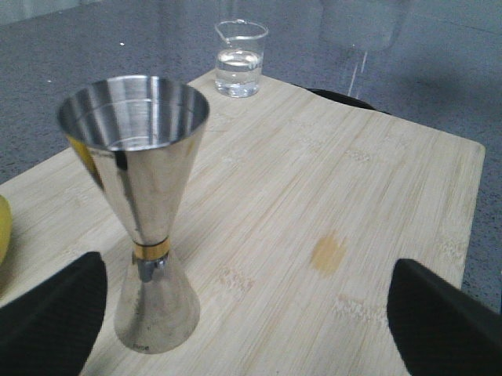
Should the end effector go left or right so it's aligned with the wooden board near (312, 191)? Answer: right
How far forward of the tool tip is the jigger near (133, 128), along the tool axis in centimeters? Answer: 4.1
Horizontal alignment with the jigger requires moving which way, left or right? Answer: left
by how far is the jigger above or below the gripper axis in the wrist cam image
In centimeters, please. Answer: 3.7 up
How far must the end effector move forward until its tips are level with the wooden board in centimeters? Answer: 15.7
